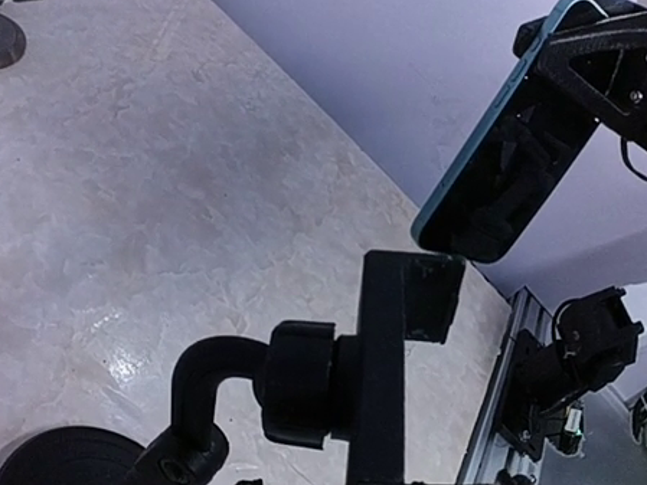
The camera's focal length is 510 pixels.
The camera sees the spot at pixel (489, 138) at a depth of 8.5 in.
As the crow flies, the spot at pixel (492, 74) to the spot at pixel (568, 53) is 19.2 in.
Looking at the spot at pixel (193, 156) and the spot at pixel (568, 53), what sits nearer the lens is the spot at pixel (568, 53).
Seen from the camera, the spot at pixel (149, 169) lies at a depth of 16.1 in.
